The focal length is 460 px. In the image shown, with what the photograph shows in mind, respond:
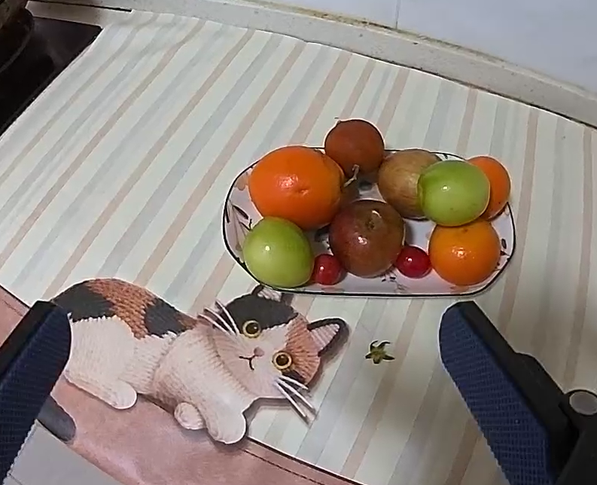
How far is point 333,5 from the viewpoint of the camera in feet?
1.76

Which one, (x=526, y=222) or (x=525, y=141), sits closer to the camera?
(x=526, y=222)

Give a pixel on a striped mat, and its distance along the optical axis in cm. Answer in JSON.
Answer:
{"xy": [135, 142], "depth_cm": 50.1}

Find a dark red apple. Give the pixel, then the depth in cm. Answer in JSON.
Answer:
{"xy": [366, 237], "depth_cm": 37.0}

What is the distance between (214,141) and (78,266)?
204mm

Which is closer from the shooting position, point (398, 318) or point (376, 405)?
point (376, 405)

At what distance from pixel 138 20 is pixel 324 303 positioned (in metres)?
0.53

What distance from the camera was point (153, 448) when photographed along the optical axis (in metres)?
0.34

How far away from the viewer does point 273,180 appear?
381 mm

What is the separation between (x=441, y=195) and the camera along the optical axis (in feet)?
1.14

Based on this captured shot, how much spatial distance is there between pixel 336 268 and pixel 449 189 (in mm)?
114

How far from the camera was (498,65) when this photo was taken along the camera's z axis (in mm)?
506

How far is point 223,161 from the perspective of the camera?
486 millimetres

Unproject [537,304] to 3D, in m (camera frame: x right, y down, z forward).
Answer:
(0.229, 0.066, 0.400)

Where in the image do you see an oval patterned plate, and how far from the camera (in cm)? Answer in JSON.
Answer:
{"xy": [507, 254], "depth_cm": 39.7}

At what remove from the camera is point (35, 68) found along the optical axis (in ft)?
1.88

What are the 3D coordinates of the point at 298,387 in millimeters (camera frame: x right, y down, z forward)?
(2, 121, 370)

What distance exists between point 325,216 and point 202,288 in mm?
130

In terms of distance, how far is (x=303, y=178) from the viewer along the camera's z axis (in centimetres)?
37.7

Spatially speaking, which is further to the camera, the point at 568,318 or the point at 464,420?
the point at 568,318
